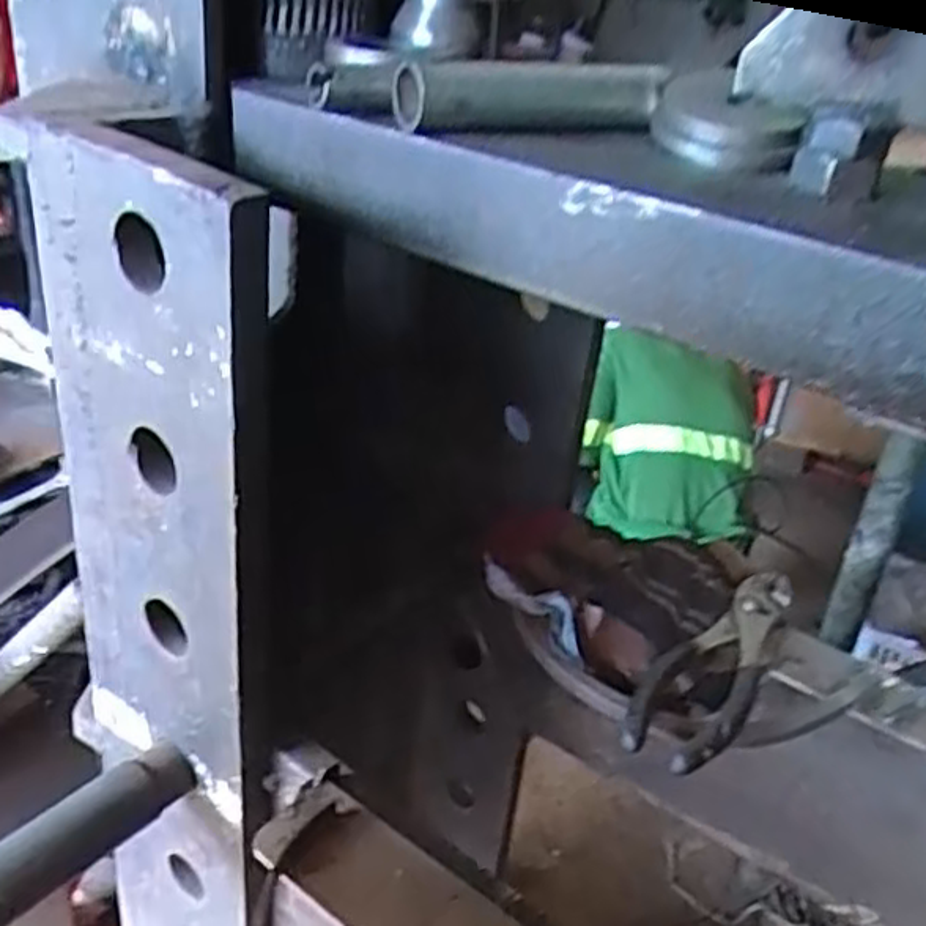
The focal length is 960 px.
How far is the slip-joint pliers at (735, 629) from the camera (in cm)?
55.1
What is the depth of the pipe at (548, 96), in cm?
39.9
